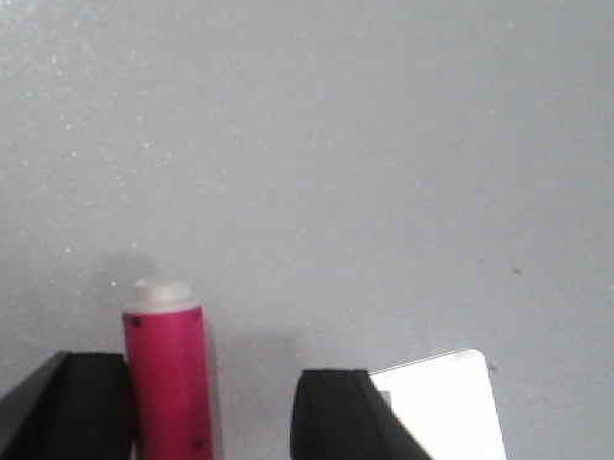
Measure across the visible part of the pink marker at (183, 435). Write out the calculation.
Physical size ≈ 1.4 cm
Endpoints: (138, 440), (213, 433)
Size in pixels = √((213 - 138)² + (440 - 433)²) = 75 px
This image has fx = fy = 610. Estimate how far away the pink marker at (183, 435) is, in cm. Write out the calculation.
Depth = focal length · physical size / size in pixels = 610 · 1.4 / 75 = 11.4 cm
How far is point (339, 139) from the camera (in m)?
0.14
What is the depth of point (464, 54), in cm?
14.5
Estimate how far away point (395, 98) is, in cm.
14.4
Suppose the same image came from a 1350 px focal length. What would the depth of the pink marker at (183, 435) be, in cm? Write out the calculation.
Depth = focal length · physical size / size in pixels = 1350 · 1.4 / 75 = 25.2 cm
